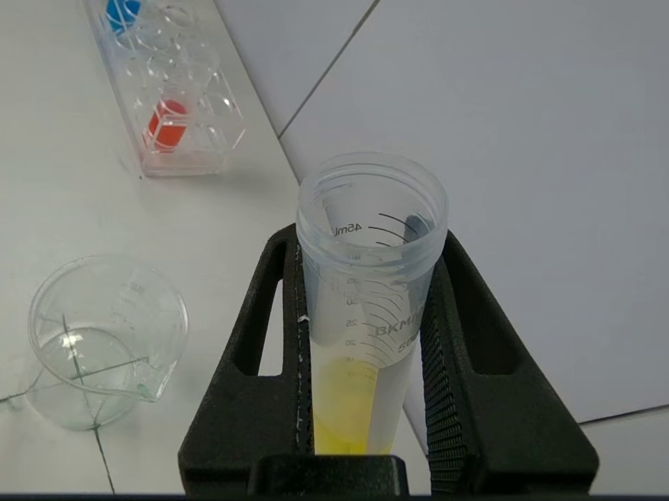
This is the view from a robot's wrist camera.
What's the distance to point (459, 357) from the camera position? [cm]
8.4 centimetres from the camera.
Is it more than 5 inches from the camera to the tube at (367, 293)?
nope
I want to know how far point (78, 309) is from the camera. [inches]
Roughly 11.1 inches.
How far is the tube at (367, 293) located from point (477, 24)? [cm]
It comes to 33.7 centimetres.
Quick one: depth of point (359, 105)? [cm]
45.8 centimetres.
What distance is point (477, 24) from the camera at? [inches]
Close to 14.2 inches.
